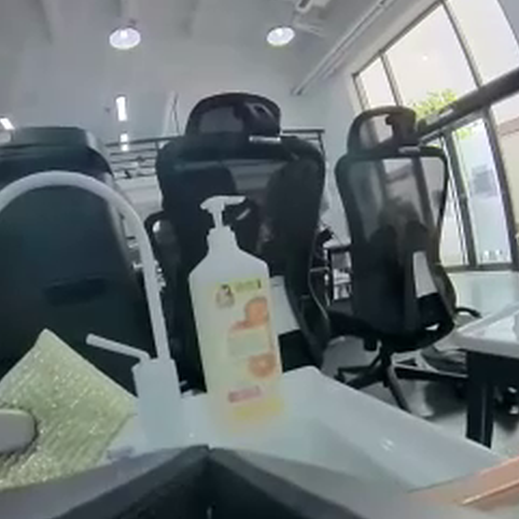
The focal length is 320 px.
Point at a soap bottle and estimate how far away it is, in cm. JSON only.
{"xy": [229, 285], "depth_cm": 39.0}
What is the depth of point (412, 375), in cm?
128.4
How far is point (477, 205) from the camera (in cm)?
393.7
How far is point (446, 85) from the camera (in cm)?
371.0
